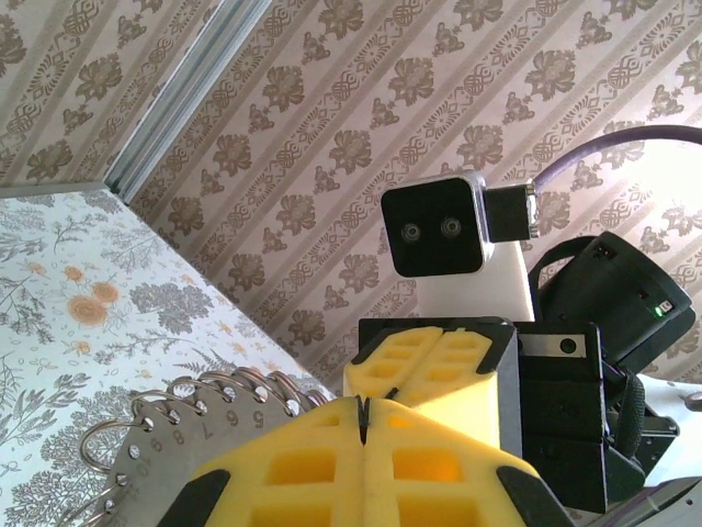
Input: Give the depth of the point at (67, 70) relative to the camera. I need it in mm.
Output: 483 mm
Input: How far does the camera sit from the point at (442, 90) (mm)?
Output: 624 mm
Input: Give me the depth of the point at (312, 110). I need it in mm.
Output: 659 mm
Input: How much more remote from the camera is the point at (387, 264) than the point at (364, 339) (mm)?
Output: 498 mm
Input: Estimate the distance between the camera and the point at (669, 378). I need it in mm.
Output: 672 mm
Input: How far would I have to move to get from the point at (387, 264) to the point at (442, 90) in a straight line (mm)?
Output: 275 mm
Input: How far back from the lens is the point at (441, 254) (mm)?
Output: 185 mm
